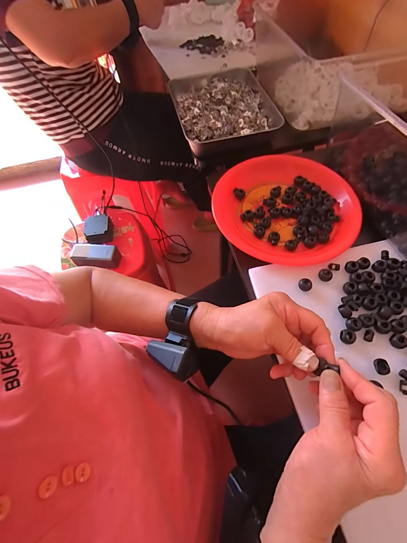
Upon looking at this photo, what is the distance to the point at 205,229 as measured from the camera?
1.279 m

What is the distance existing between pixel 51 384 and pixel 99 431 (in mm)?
59

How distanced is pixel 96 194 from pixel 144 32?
1.696 ft

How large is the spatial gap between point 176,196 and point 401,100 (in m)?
1.045

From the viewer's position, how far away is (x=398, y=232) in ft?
1.225

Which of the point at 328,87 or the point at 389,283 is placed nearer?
the point at 389,283

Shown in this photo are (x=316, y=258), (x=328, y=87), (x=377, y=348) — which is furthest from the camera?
(x=328, y=87)

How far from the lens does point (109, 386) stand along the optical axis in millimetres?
246

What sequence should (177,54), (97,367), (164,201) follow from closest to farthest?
(97,367) < (177,54) < (164,201)

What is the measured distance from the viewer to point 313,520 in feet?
0.640

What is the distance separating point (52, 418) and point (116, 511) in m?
0.087

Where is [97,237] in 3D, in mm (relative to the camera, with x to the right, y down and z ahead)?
(-325, -103, 764)

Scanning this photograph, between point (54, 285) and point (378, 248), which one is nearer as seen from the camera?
point (54, 285)

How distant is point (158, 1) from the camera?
618 mm

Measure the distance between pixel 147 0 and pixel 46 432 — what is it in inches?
36.08

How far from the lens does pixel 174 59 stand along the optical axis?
0.711 m

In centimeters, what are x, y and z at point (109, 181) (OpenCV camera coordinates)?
(-33.2, -31.7, 87.4)

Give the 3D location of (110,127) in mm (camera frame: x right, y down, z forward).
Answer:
(-275, -426, 733)

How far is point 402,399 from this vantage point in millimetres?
279

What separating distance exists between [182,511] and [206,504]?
0.193 feet

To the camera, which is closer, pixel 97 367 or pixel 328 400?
pixel 328 400

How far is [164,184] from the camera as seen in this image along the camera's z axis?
133.4 centimetres

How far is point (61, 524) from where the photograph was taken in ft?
0.571
